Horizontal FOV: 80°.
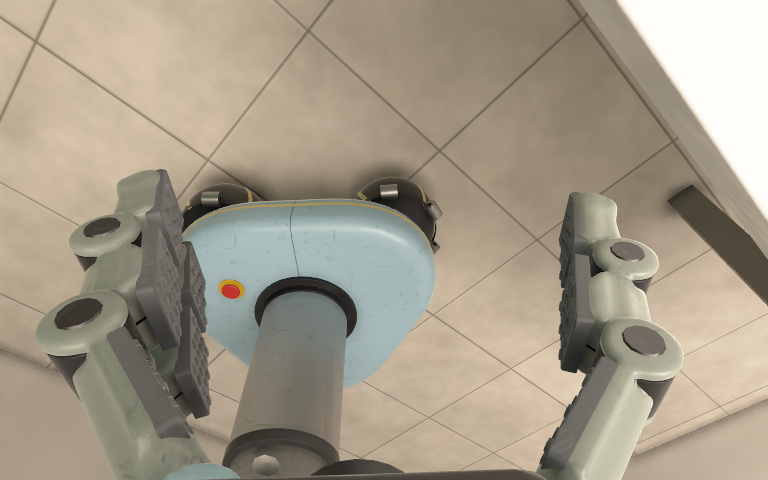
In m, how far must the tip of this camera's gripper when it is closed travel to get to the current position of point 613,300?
0.072

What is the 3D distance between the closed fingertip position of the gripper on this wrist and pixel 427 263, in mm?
691

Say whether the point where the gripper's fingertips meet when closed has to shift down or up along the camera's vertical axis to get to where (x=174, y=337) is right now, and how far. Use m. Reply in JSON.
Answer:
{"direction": "down", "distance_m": 0.026}

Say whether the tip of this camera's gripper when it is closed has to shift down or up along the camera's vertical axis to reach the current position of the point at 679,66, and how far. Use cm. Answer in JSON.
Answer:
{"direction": "up", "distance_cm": 5.2}

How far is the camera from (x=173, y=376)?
0.355ft

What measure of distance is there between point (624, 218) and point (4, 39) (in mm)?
1321

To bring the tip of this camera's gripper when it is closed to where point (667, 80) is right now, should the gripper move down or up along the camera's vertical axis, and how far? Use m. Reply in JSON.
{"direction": "up", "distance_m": 0.050}

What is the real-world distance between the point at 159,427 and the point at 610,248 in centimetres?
10.5

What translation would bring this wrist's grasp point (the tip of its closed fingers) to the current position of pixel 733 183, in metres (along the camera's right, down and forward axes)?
(0.148, -0.018, 0.044)

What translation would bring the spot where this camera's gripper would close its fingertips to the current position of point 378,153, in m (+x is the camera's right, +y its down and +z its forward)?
(-0.009, -0.179, 0.828)

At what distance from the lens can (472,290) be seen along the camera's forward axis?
1215 millimetres

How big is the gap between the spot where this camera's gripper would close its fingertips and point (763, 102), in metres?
0.141

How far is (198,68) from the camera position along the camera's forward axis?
86.3 centimetres

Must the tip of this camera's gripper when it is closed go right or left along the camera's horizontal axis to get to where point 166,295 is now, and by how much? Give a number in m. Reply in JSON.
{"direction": "left", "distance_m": 0.045}

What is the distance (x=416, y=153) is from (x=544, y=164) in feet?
0.926

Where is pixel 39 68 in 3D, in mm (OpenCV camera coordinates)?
(-646, -322, 858)

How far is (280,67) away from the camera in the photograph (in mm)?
865

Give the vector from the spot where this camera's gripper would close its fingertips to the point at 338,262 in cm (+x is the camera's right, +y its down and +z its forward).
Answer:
(-7.8, 4.5, 66.9)

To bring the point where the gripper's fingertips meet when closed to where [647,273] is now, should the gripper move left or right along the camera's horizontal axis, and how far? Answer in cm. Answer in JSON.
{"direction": "right", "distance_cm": 6.5}

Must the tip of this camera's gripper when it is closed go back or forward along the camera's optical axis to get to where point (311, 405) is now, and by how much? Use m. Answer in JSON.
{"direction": "forward", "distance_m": 0.508}
